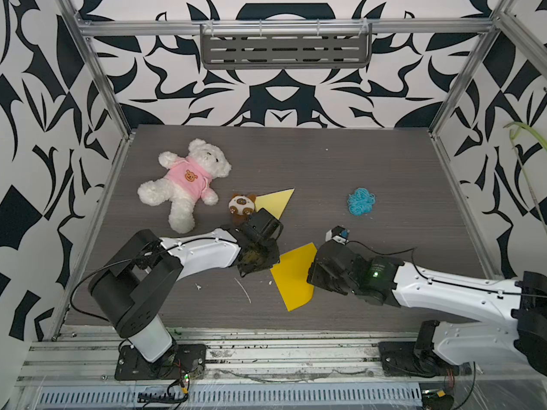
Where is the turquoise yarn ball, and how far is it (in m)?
(360, 202), 0.999 m
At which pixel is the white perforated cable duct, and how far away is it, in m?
(262, 394), 0.717 m
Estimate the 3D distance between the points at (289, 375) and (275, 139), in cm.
75.2
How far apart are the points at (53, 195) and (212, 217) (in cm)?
42.7
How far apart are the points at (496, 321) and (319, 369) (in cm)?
42.9
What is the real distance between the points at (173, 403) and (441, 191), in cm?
95.3
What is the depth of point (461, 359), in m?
0.627
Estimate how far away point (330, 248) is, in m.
0.683
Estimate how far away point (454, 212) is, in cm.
102.1
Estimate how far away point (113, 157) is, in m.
1.202
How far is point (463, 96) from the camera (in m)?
1.118
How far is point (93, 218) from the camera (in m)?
1.046
